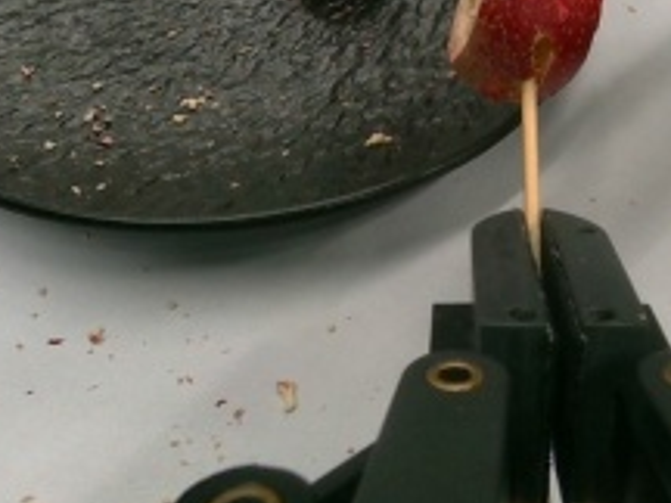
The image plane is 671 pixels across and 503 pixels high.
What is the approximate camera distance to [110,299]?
0.171 m

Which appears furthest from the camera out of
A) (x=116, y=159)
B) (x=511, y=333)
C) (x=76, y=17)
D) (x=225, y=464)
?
(x=76, y=17)

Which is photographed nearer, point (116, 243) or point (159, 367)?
point (159, 367)

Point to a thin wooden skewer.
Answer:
(526, 169)

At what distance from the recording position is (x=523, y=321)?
0.250 feet

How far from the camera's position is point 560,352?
79 mm

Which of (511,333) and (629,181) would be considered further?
(629,181)

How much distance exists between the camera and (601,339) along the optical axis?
7.1 cm

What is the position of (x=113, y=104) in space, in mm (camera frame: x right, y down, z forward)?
(-58, -40, 195)

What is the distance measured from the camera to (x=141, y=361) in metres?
0.161

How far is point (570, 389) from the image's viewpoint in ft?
0.247

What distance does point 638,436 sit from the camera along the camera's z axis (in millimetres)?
65

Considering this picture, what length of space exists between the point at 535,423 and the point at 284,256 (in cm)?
10.7

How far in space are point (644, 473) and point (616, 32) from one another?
199 millimetres

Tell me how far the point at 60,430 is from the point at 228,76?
0.343 feet

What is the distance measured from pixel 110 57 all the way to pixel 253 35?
0.041 metres

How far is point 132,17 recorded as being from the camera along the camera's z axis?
0.725 feet

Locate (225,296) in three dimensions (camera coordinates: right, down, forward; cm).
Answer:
(-2.5, 1.1, 16.9)
